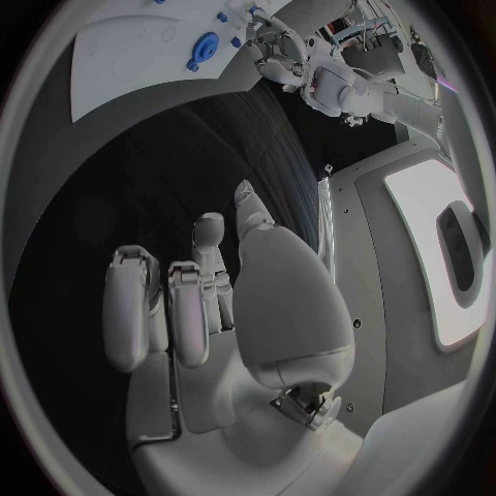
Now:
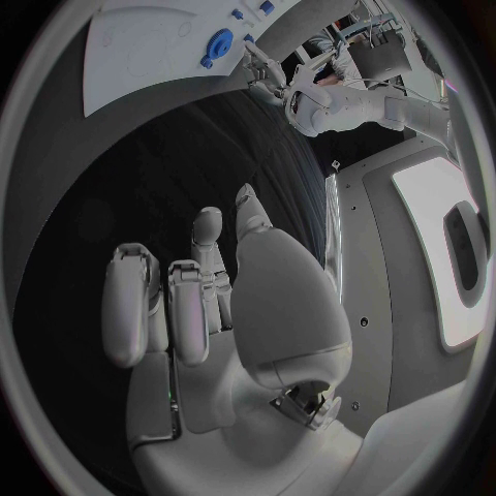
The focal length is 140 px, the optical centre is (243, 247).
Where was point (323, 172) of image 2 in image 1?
[316, 175]
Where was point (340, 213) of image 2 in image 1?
[333, 216]
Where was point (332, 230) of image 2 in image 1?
[324, 233]
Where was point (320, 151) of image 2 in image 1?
[313, 154]
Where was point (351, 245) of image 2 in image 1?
[344, 247]
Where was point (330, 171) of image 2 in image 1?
[322, 174]
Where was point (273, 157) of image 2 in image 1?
[265, 160]
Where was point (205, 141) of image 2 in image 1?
[196, 142]
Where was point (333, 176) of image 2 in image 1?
[326, 179]
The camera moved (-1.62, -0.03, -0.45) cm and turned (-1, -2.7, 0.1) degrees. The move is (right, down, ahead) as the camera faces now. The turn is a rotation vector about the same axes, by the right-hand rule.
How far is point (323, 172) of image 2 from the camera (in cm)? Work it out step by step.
Same point in image 1: (316, 175)
Lens distortion: too large to triangulate
Estimated depth ~ 262.1 cm
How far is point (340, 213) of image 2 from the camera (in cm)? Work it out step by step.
Same point in image 1: (333, 216)
Lens distortion: too large to triangulate
Estimated depth ~ 185.4 cm
